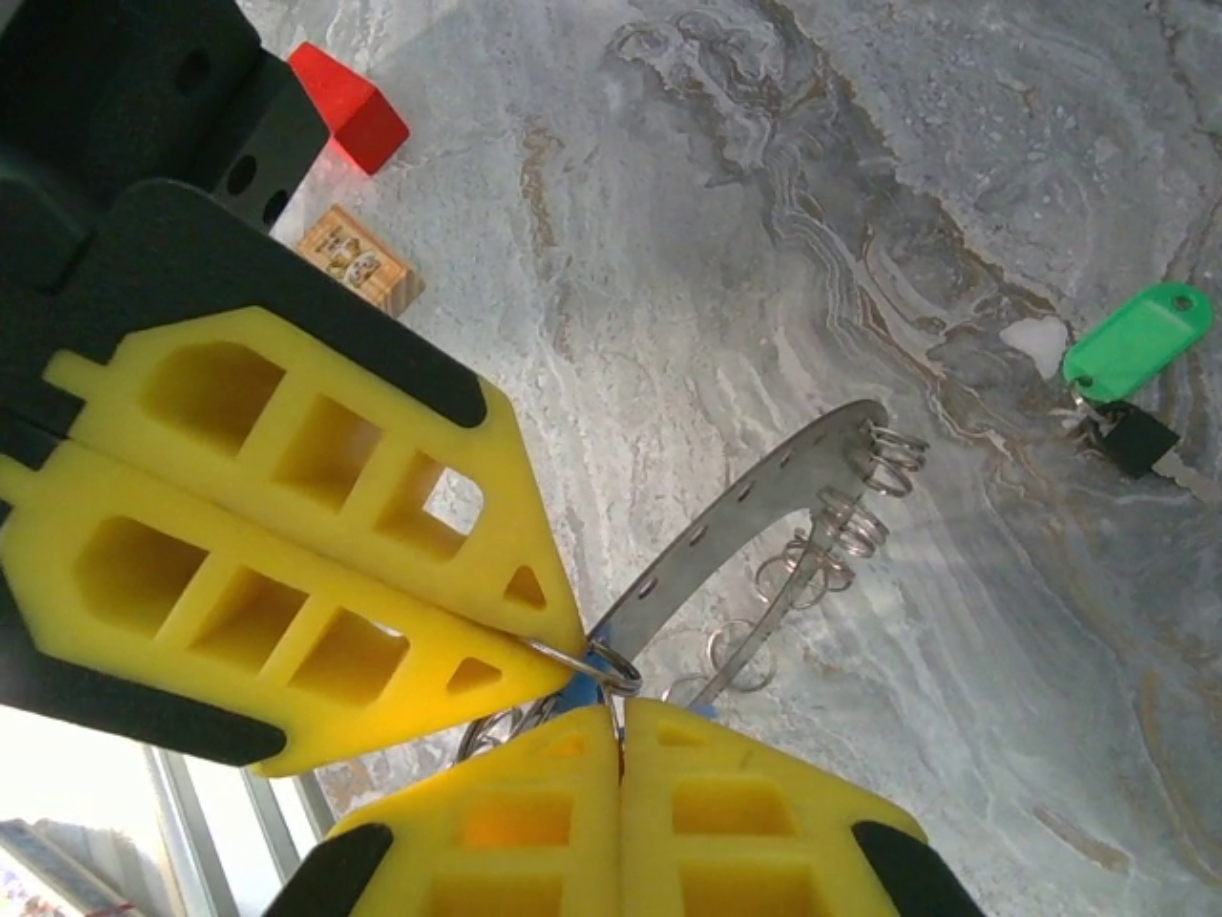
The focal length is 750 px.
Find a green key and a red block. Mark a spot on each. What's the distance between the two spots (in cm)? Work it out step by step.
Green key: at (1165, 319), depth ≈ 23.0 cm
Red block: at (363, 123), depth ≈ 33.1 cm
Offset across the image ≈ 30.4 cm
Depth offset = 33.1 - 23.0 = 10.1 cm
Distance = sqrt(offset across the image^2 + depth offset^2) = sqrt(30.4^2 + 10.1^2) = 32.0 cm
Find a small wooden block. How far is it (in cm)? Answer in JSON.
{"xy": [337, 243], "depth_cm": 32.6}
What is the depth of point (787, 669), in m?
0.235
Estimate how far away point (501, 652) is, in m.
0.090
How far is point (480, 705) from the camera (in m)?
0.090
